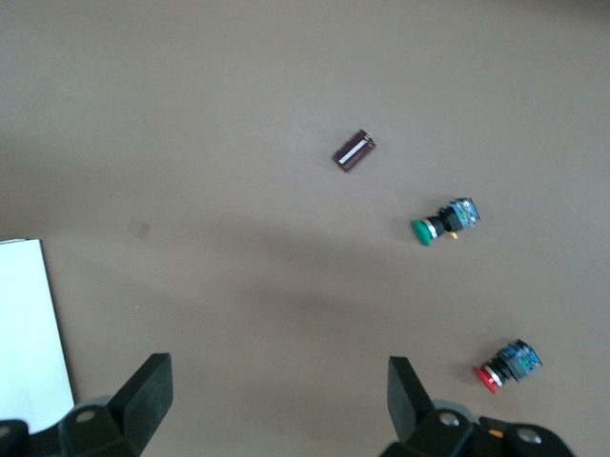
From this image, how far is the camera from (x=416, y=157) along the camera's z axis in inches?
19.40

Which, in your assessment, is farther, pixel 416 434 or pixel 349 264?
pixel 349 264

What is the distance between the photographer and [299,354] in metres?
0.536

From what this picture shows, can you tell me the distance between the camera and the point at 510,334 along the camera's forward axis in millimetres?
516

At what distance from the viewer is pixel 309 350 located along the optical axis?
53.5 centimetres

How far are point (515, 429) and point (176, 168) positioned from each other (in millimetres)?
496

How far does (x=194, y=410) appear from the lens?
21.90 inches

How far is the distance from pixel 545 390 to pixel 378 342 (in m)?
0.250

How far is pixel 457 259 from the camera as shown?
19.95 inches

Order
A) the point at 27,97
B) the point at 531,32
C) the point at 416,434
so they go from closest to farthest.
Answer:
the point at 416,434
the point at 531,32
the point at 27,97

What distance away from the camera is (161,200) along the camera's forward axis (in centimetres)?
51.8

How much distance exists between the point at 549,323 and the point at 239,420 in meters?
0.470

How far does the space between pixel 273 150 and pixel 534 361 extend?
45.3 centimetres

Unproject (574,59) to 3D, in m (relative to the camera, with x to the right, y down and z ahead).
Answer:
(0.341, -0.219, 0.468)

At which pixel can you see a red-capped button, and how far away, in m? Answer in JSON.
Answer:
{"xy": [508, 366], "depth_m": 0.496}

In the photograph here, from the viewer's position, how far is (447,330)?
0.520 meters

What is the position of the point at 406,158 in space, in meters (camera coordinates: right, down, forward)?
(0.133, -0.096, 0.494)

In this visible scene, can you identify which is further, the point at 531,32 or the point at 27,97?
the point at 27,97
